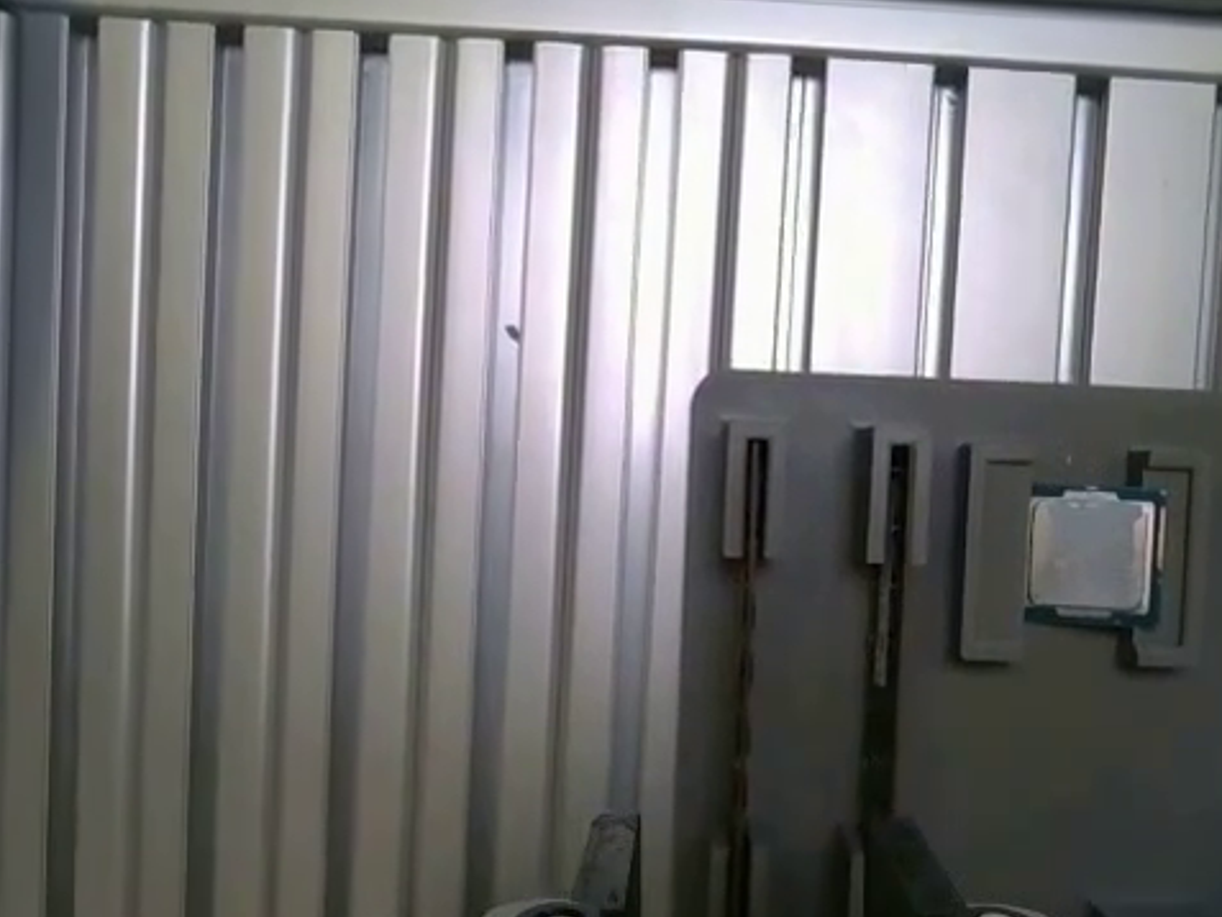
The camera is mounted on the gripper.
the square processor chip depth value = 266 mm
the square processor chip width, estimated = 34 mm
